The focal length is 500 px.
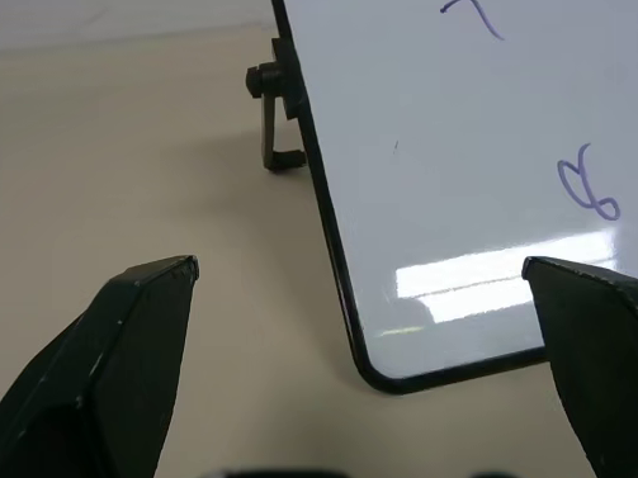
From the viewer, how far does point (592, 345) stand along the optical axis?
78mm

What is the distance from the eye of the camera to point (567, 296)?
0.09 metres

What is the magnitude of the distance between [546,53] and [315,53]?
0.10m

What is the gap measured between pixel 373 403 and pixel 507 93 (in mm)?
132

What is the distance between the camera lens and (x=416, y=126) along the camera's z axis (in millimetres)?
192

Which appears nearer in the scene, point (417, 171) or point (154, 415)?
point (154, 415)

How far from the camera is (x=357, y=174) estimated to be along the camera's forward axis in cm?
18.6

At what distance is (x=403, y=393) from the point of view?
0.17 metres

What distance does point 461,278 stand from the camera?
0.18 metres

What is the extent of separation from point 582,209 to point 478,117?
0.05 m

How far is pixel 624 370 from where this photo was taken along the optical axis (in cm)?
7.1

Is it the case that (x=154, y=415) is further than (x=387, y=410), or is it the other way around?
(x=387, y=410)

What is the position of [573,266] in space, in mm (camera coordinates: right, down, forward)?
(45, 5, 88)

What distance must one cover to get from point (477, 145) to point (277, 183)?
0.13 m

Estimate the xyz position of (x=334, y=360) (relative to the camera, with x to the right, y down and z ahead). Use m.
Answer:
(0.006, 0.045, 0.184)

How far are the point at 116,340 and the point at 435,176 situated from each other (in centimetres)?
14.4

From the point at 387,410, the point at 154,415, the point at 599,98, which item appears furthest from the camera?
the point at 599,98

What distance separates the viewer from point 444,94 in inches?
7.76

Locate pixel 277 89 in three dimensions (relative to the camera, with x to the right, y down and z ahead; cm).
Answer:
(-1.7, -5.9, 19.6)

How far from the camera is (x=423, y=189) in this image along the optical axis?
185mm

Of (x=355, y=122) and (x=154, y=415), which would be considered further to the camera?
(x=355, y=122)

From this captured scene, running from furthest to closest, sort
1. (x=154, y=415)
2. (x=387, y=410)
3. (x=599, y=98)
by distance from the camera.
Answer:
(x=599, y=98), (x=387, y=410), (x=154, y=415)

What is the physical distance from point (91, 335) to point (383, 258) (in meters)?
0.12
